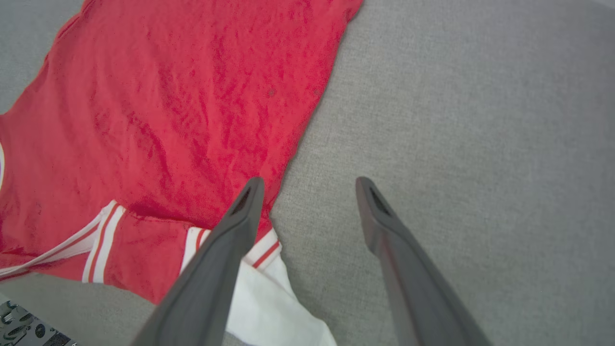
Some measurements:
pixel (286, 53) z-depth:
9 in.
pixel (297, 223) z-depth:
7 in.
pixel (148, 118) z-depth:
9 in.
